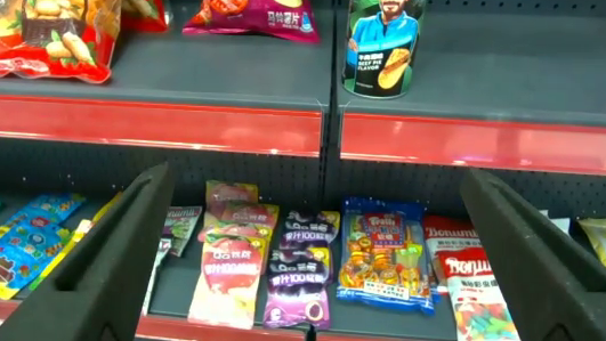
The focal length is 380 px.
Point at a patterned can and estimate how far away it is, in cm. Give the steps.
Position in the image: (387, 3)
Edge pixels: (347, 34), (418, 42)
Size in the image = sqrt((418 - 347)**2 + (42 - 34)**2) = 71 px
Actual size ~ 6.0 cm
Distance from the camera = focal length * actual size / size in the image = 380 * 6.0 / 71 = 32.1 cm
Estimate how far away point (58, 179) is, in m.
0.84
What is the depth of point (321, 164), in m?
0.74
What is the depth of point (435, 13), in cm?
53.5
